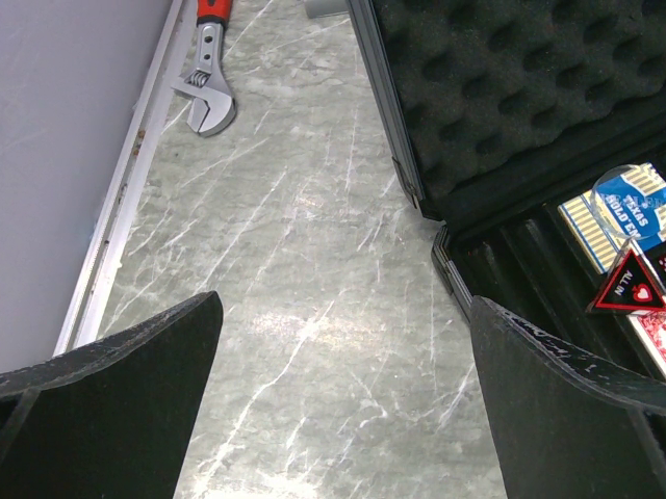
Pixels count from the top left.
- If I'm looking through this camera, how far away is the red-handled steel wrench @ (x=205, y=87), in centimeters?
- 45.4 centimetres.
- Of the spot at (x=595, y=229) and the spot at (x=276, y=178), which one is farther from the camera?
- The spot at (x=276, y=178).
- If I'm looking through this camera, how far away is the spot at (x=87, y=326), in centimeters?
- 41.6 centimetres.
- Does the spot at (x=141, y=231) fall at a range of less than 100 centimetres from the camera? True or false?
- True.
- the depth at the spot at (x=142, y=58), in centimeters?
- 48.6 centimetres.
- I'd like the distance from the camera to the spot at (x=9, y=243). Measure in centimeters.
- 37.8 centimetres.
